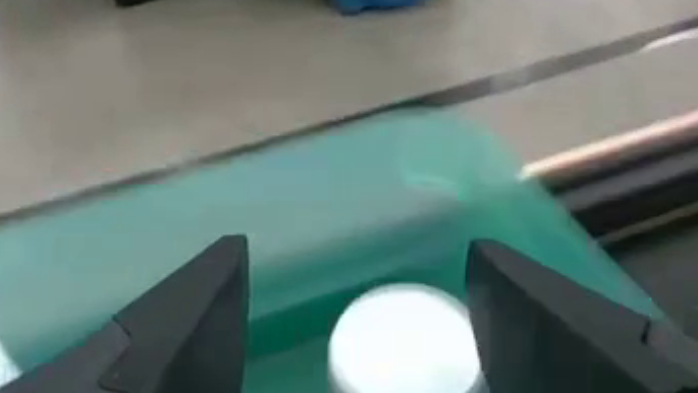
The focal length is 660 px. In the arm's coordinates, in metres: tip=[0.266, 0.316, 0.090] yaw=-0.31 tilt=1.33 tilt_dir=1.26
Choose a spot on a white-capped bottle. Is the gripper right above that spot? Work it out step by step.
White-capped bottle: pixel (401, 357)
Where the gripper would land: (361, 321)
Error right in the picture ≈ 0.007 m
Error up in the picture ≈ -0.007 m
Picture right, in the arm's axes = (cos(yaw), sin(yaw)) = (cos(-0.31), sin(-0.31)) = (0.952, -0.305)
Picture up, in the arm's axes = (-sin(yaw), cos(yaw)) = (0.305, 0.952)
Move = error right × picture right + error up × picture up = 0.007 × (0.952, -0.305) + (-0.007) × (0.305, 0.952) = (0.005, -0.009) m
Goal = tip + move = (0.266, 0.316) + (0.005, -0.009) = (0.271, 0.307) m
Distance to move = √(0.005² + (-0.009)²) = 0.010 m
Lined up (within 0.02 m)? 0.010 < 0.02, so yes
